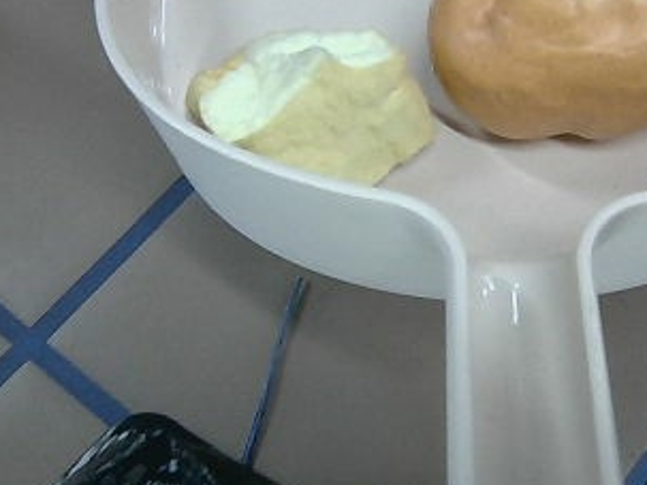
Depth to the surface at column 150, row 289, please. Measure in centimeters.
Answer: 44.7 centimeters.
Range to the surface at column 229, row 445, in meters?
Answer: 0.413 meters.
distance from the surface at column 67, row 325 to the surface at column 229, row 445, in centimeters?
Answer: 9.1 centimeters.
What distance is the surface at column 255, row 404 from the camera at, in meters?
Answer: 0.419 meters.
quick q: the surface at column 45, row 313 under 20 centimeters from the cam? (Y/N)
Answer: N.
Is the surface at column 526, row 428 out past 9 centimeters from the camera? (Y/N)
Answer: Y.
